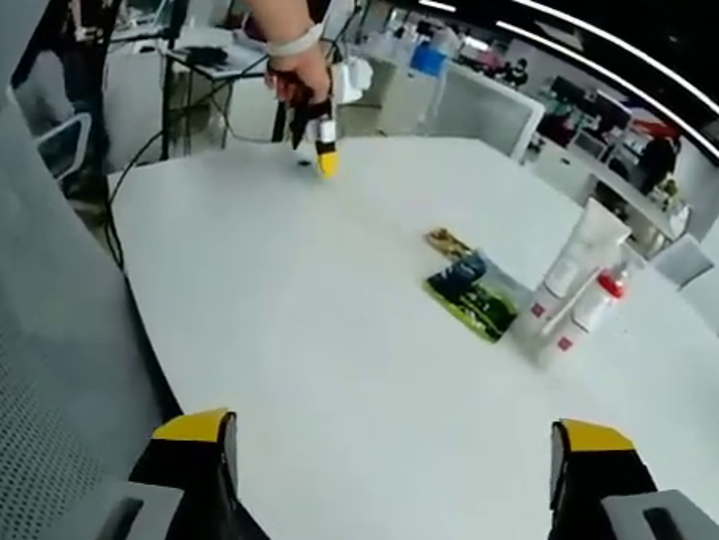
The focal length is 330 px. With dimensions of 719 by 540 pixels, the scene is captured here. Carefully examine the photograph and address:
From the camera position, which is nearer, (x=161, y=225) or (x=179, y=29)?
(x=161, y=225)

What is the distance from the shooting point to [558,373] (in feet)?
1.125

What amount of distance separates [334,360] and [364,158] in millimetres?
473

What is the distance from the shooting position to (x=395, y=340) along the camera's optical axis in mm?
327

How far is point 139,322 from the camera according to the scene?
27.0 cm

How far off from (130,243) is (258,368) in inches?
8.64

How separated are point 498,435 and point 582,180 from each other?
2320mm

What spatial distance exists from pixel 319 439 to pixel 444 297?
0.745ft

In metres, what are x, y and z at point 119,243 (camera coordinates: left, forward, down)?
(0.282, 0.316, -0.029)

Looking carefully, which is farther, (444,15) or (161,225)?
(444,15)

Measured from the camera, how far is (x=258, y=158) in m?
0.535

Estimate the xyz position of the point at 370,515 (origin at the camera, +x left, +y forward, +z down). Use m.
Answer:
(-0.004, 0.193, 0.177)

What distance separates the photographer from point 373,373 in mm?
292

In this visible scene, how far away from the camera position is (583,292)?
0.302 metres

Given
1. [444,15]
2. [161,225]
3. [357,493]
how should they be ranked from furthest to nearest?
1. [444,15]
2. [161,225]
3. [357,493]

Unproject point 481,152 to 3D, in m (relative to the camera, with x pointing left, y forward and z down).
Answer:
(-0.385, 0.974, -0.379)

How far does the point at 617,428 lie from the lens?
0.949 feet

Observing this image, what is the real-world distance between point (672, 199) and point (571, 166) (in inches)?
143.28

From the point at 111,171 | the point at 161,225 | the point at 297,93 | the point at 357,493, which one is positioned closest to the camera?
the point at 357,493

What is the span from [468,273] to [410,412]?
0.233m

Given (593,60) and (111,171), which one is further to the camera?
(593,60)

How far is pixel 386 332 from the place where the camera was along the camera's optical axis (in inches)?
13.07

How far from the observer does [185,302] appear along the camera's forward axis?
0.957ft
